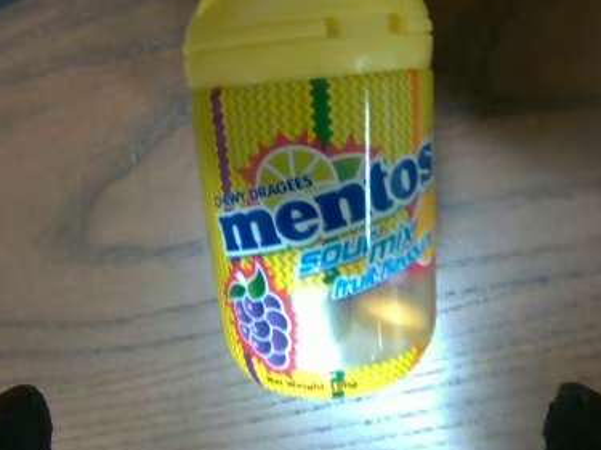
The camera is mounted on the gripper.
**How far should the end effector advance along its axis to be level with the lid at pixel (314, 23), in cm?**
3.5cm

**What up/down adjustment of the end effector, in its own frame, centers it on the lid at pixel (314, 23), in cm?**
up 6.7cm

